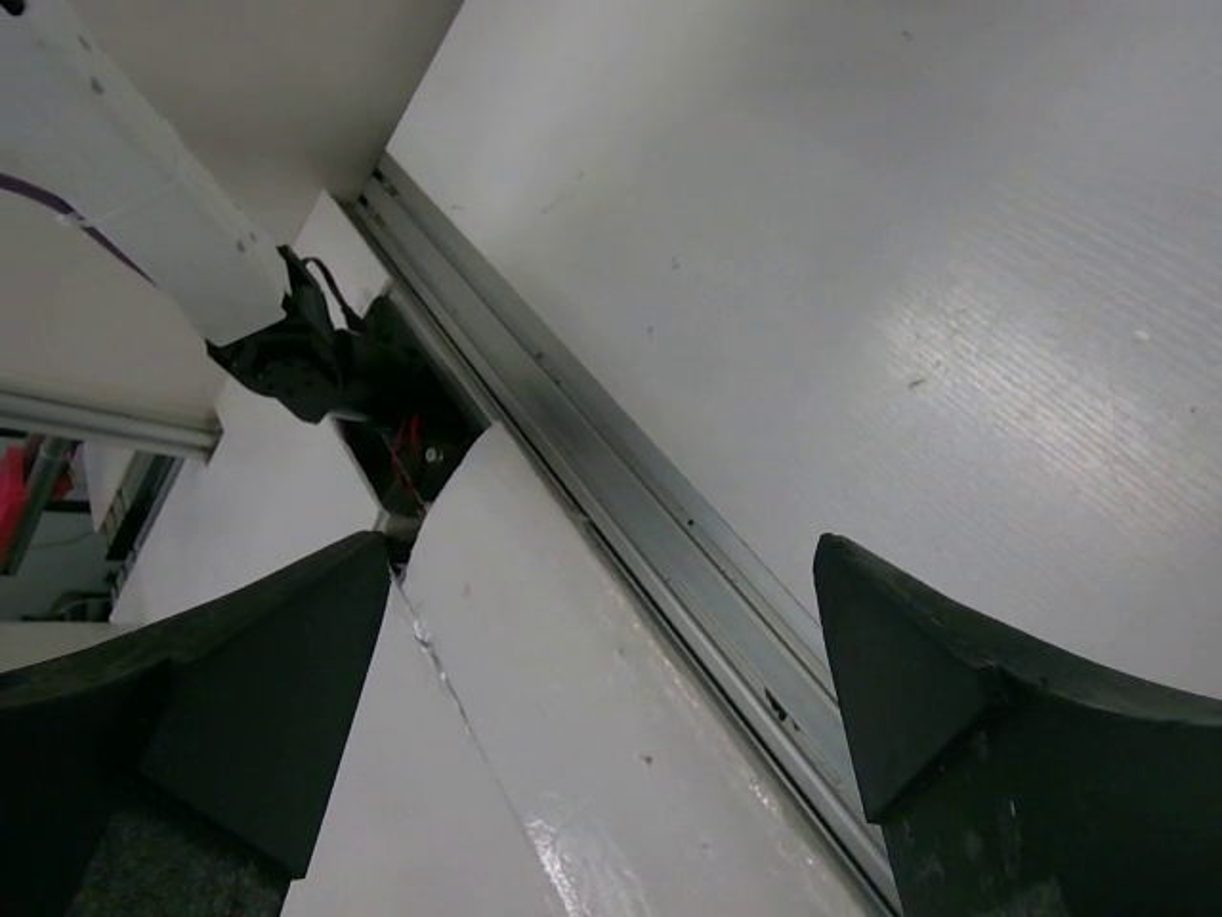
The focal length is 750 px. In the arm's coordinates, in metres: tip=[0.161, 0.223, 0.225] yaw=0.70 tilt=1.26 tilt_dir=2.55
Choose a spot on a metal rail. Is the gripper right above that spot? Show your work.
Metal rail: at (736, 621)
Where the gripper would land: (945, 613)
Offset right in the picture ~ -0.104 m
Offset up in the picture ~ 0.001 m
Picture right, in the arm's axes = (cos(yaw), sin(yaw)) = (cos(0.70), sin(0.70)) = (0.765, 0.644)
Picture up, in the arm's axes = (-sin(yaw), cos(yaw)) = (-0.644, 0.765)
Move = offset right * picture right + offset up * picture up = -0.104 * (0.765, 0.644) + 0.001 * (-0.644, 0.765) = (-0.080, -0.066) m
New position = tip + move = (0.161, 0.223) + (-0.080, -0.066) = (0.081, 0.157) m
Distance to move = sqrt((-0.080)**2 + (-0.066)**2) = 0.104 m
Lined up (within 0.02 m)? 0.104 >= 0.02, so no
